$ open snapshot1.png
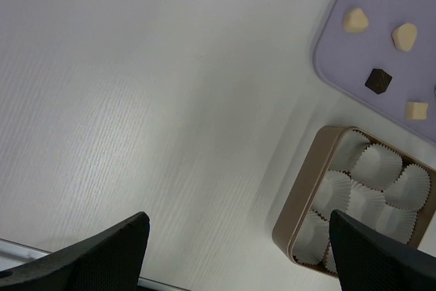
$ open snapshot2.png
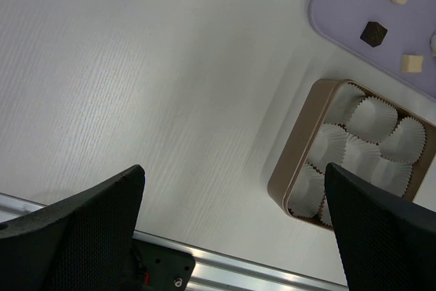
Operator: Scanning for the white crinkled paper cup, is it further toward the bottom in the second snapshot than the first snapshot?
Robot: no
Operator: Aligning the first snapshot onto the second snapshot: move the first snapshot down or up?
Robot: up
